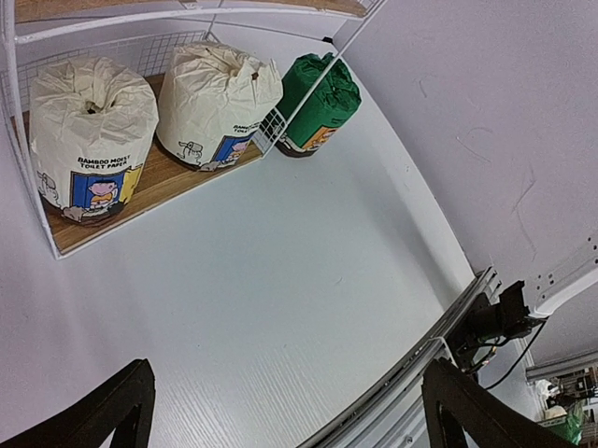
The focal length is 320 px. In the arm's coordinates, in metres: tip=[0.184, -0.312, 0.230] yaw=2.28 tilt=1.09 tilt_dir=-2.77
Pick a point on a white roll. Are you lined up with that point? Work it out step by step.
White roll: at (92, 106)
Going straight down, the gripper lands at: (161, 380)
Offset right in the image ≈ -0.126 m
Offset up in the image ≈ 0.196 m
Image right, in the arm's axes = (cos(yaw), sin(yaw)) = (cos(2.28), sin(2.28)) = (-0.651, 0.759)
Image up, in the arm's axes = (-sin(yaw), cos(yaw)) = (-0.759, -0.651)
Move = offset right * image right + offset up * image up = -0.126 * (-0.651, 0.759) + 0.196 * (-0.759, -0.651) = (-0.067, -0.223) m
Target = tip + move = (0.184, -0.312) + (-0.067, -0.223) = (0.117, -0.535) m
Length of the move = sqrt((-0.067)^2 + (-0.223)^2) = 0.233 m
Lined up (within 0.02 m)? 0.233 >= 0.02, so no
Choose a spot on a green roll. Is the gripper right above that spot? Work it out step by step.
Green roll: at (334, 100)
Going straight down, the gripper lands at: (161, 380)
Offset right in the image ≈ 0.138 m
Offset up in the image ≈ 0.351 m
Image right, in the arm's axes = (cos(yaw), sin(yaw)) = (cos(2.28), sin(2.28)) = (-0.651, 0.759)
Image up, in the arm's axes = (-sin(yaw), cos(yaw)) = (-0.759, -0.651)
Move = offset right * image right + offset up * image up = 0.138 * (-0.651, 0.759) + 0.351 * (-0.759, -0.651) = (-0.356, -0.124) m
Target = tip + move = (0.184, -0.312) + (-0.356, -0.124) = (-0.172, -0.436) m
Length of the move = sqrt((-0.356)^2 + (-0.124)^2) = 0.377 m
Lined up (within 0.02 m)? 0.377 >= 0.02, so no
